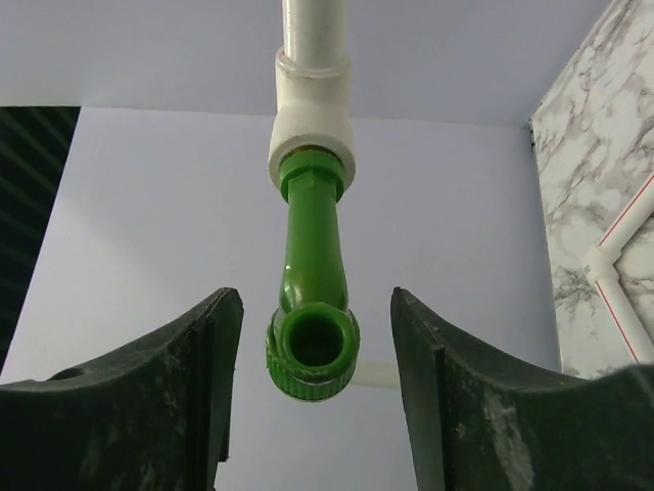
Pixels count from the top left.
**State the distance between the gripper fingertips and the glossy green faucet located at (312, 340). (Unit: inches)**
Roughly 1.3 inches

